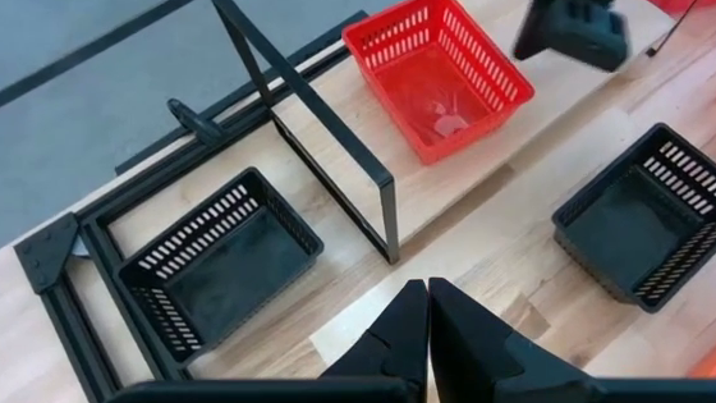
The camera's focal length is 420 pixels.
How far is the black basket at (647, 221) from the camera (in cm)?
40.5
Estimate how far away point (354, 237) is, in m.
0.423
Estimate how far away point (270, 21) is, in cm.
163.1
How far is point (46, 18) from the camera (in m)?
1.700
